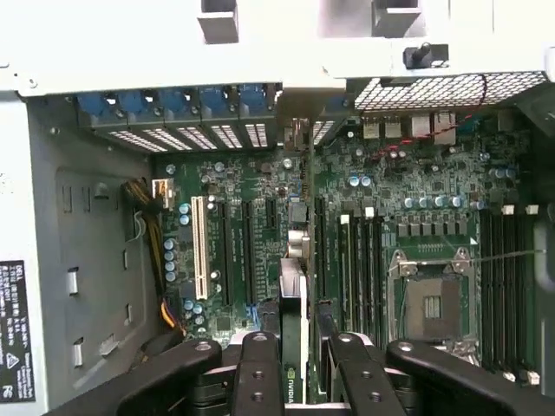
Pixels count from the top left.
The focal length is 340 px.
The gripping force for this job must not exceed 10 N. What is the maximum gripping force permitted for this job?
The maximum permitted gripping force is 10 N.

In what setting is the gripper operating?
The gripper is operating over the open interior of a metal computer case.

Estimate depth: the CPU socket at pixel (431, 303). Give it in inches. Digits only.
11.6

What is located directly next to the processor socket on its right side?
A group of dark memory slots is located next to the processor socket on its right side.

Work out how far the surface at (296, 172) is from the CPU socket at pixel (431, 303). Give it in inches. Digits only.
6.5

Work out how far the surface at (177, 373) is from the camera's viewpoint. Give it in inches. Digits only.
3.5

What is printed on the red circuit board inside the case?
The circuit board is green, not red.

